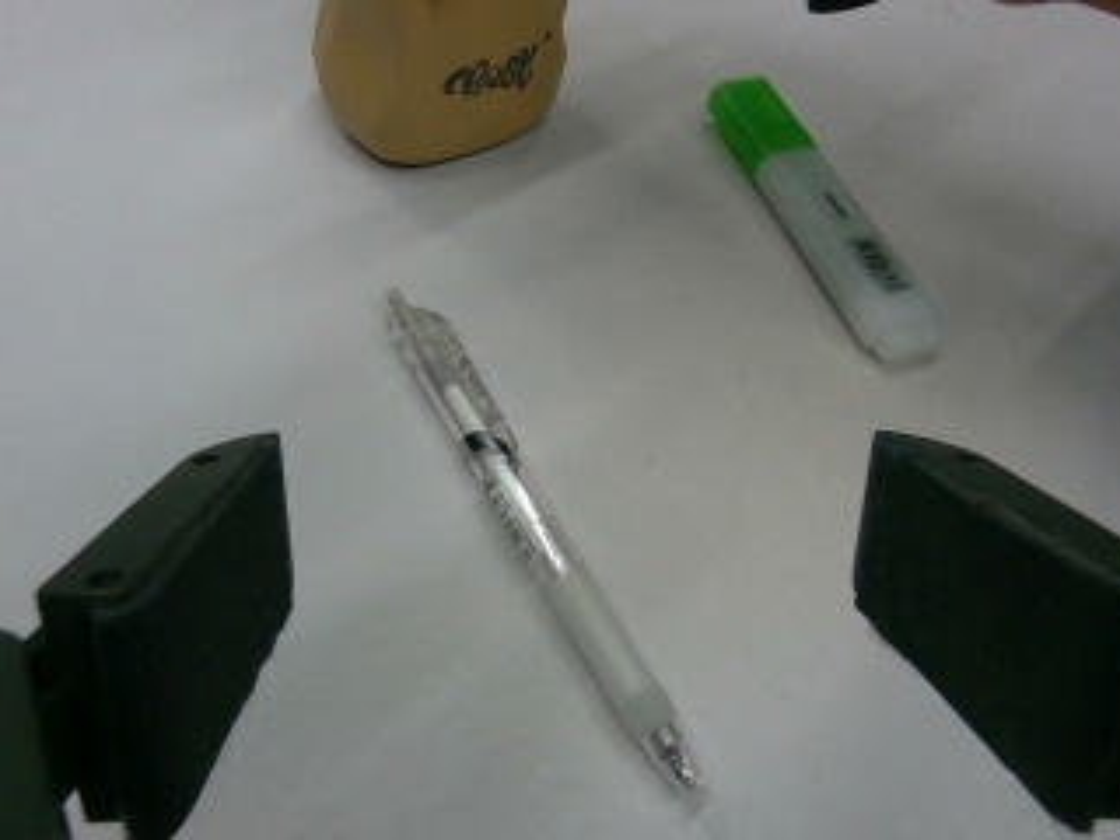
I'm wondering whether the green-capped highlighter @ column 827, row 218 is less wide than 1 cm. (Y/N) N
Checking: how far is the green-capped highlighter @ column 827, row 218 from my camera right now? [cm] Roughly 23.9 cm.
